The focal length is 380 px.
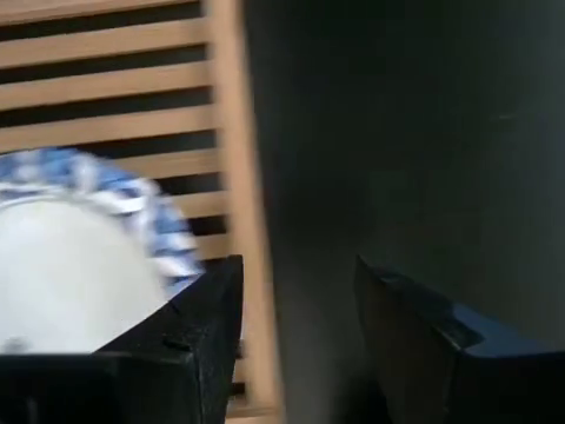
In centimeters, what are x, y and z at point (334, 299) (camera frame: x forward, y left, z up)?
(24.3, -3.3, -5.6)

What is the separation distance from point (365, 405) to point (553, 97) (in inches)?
8.90

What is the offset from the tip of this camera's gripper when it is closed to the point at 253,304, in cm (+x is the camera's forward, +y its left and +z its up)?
(11.9, 2.5, -3.7)

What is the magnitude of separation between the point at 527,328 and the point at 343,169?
154 mm

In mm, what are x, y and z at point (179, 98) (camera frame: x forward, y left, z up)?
(236, 64, 71)

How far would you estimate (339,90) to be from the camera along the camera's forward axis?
0.24 m

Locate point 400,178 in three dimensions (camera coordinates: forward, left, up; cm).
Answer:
(24.0, -7.4, 2.1)

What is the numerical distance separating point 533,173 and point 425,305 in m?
0.21

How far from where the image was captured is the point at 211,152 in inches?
9.26

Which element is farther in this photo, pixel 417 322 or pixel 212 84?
pixel 212 84

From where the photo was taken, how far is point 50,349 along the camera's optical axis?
21.3cm

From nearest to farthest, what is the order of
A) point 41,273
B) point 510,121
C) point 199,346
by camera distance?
1. point 199,346
2. point 41,273
3. point 510,121

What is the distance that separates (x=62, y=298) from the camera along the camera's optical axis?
21.1cm

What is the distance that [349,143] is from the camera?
23.9 cm

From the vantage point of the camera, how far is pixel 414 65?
23.7 cm

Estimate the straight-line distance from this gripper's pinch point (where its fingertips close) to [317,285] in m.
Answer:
0.14

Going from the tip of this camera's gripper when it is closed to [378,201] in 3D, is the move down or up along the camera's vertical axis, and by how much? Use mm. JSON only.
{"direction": "up", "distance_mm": 25}

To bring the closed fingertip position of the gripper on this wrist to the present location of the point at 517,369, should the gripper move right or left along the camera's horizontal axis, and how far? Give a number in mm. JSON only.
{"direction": "right", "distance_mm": 21}

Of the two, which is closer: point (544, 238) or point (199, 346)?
point (199, 346)

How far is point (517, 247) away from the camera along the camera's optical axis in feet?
0.79

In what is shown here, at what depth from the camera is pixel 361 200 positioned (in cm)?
24.0

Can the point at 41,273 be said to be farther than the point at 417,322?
Yes

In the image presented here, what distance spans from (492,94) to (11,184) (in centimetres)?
27.4

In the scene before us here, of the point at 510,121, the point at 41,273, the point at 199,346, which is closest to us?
the point at 199,346

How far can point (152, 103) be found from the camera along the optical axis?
0.24 metres

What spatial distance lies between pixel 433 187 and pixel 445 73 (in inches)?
2.78

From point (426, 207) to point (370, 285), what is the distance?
16.6 cm
